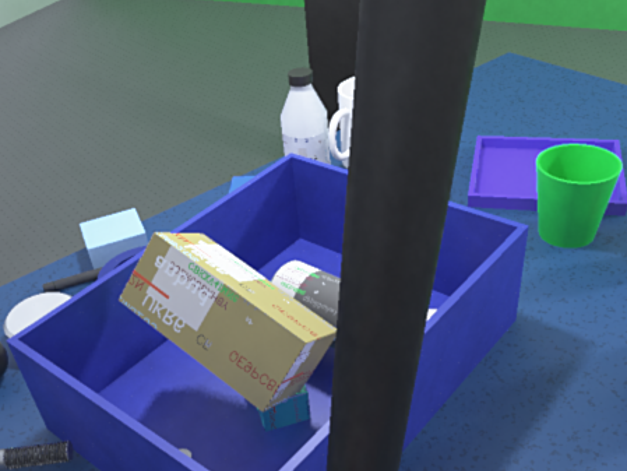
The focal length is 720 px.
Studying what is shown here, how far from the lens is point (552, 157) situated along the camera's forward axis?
886 mm

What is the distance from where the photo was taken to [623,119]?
1133mm

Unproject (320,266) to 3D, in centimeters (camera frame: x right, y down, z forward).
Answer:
(0.8, 3.8, 88.0)

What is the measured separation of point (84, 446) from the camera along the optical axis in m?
0.639

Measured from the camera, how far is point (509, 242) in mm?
692

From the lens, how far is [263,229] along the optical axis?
866 mm

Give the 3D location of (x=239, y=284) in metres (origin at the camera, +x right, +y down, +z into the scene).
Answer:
(-0.063, 0.042, 0.609)

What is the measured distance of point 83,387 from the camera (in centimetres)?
57.0

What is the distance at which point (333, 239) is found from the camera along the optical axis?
2.931ft

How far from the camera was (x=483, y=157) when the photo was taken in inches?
42.02
